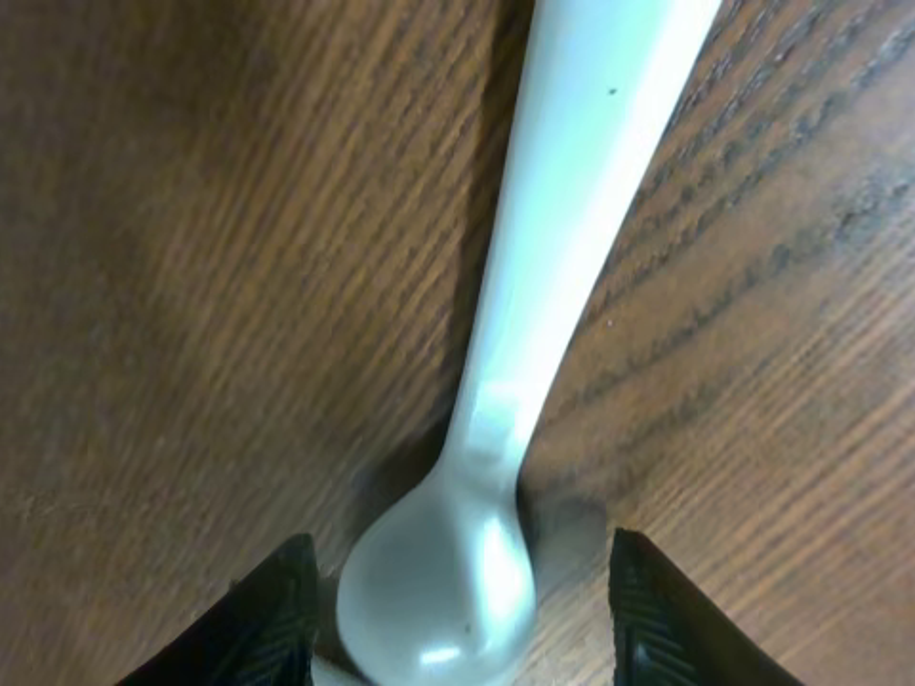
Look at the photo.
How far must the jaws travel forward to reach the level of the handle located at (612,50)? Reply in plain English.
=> Along where the gripper points, the separation between its tips and the handle located at (612,50) is 1.0 centimeters.
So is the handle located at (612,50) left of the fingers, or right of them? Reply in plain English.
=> Relative to the gripper, the handle located at (612,50) is on the right.
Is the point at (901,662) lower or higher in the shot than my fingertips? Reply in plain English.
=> In the shot, the point at (901,662) appears lower than the fingertips.
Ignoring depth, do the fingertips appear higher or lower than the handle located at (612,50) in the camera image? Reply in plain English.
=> In the camera image, the fingertips appear lower than the handle located at (612,50).
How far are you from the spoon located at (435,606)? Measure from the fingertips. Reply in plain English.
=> The distance separating the spoon located at (435,606) from the fingertips is 1.3 centimeters.
